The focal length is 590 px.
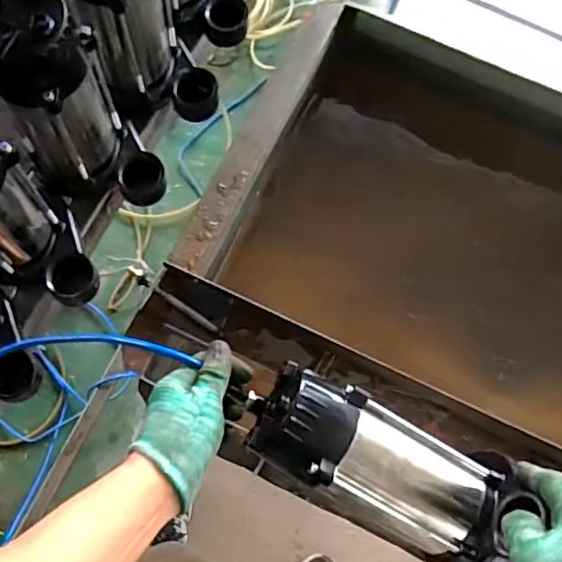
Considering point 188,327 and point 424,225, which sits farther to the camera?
point 424,225

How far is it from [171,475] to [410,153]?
0.60m

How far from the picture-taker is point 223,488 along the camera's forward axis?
1.32 m

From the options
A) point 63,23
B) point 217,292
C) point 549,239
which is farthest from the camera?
point 549,239

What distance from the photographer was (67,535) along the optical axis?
0.38m

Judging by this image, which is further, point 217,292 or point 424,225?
point 424,225

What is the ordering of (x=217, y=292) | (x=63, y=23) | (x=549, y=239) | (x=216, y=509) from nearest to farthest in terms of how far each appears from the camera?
(x=63, y=23) < (x=217, y=292) < (x=549, y=239) < (x=216, y=509)

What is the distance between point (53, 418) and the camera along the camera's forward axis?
1.36 metres

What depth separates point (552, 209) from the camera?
812 millimetres

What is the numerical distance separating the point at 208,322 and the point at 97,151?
232 mm

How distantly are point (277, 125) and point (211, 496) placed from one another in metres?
0.90

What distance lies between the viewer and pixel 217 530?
1310mm

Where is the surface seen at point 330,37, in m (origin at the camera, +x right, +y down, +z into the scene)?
(0.060, -0.314, 0.800)

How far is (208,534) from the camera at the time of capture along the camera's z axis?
130.8 cm

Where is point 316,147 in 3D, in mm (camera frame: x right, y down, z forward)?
(48, -194, 892)

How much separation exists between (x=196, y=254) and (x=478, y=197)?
399 mm

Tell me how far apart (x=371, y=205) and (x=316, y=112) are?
0.512 ft

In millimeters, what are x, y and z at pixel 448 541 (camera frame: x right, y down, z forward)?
(141, 223, 509)

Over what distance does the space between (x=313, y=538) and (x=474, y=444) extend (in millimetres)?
805

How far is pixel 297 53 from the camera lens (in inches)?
30.99

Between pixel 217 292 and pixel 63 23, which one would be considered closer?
pixel 63 23

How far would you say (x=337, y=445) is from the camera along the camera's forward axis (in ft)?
1.60

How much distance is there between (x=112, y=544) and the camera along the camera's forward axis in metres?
0.39
